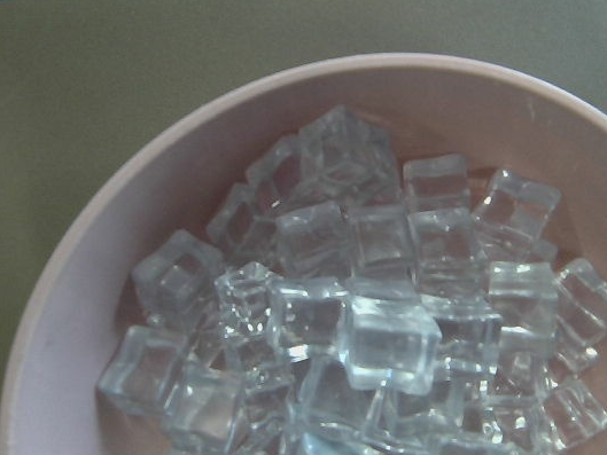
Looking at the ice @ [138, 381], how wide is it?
0.8 in.

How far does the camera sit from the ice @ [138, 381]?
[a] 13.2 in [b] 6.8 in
b

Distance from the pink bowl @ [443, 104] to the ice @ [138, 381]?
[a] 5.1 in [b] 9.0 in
a

